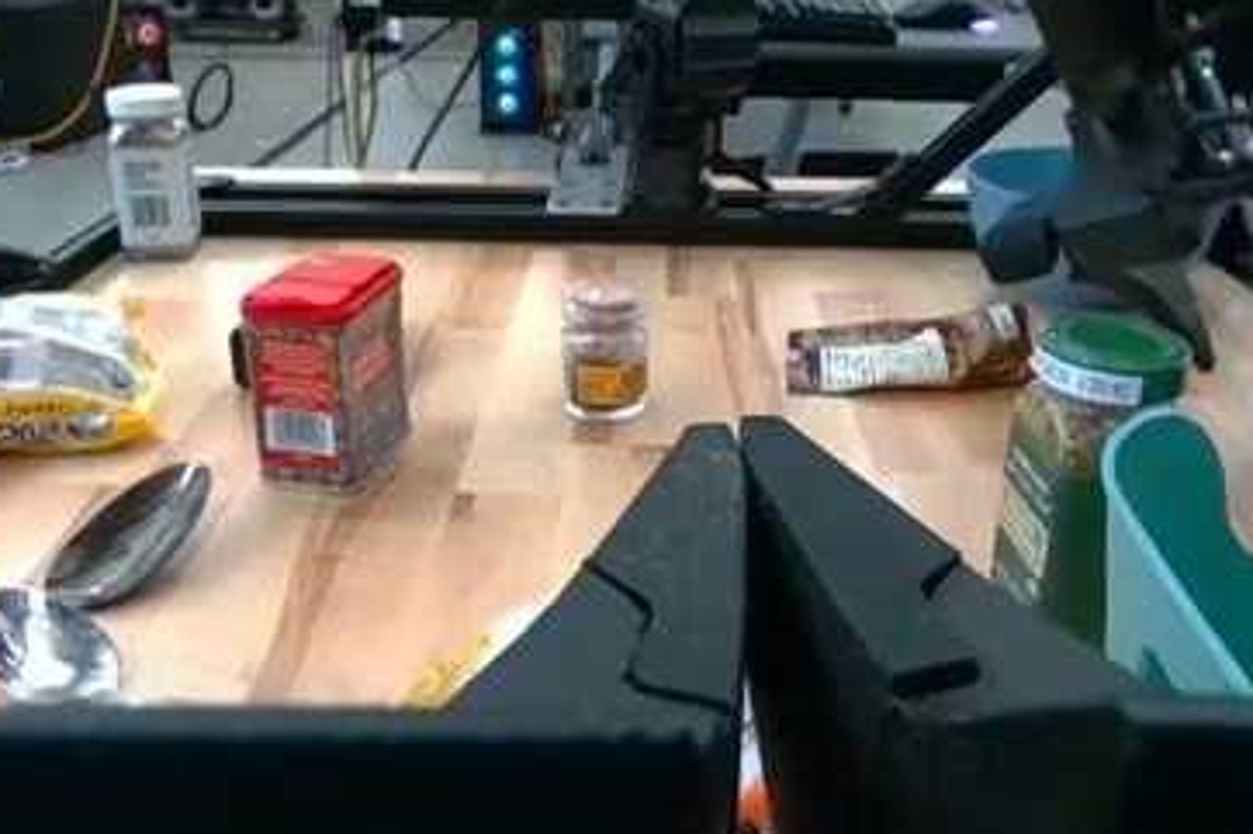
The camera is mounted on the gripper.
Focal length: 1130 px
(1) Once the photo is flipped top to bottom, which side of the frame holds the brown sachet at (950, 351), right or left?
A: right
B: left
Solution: A
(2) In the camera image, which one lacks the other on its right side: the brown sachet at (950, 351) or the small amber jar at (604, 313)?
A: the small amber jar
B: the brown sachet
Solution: B
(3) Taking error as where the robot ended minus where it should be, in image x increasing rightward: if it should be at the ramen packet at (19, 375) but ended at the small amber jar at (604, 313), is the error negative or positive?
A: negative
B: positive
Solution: B
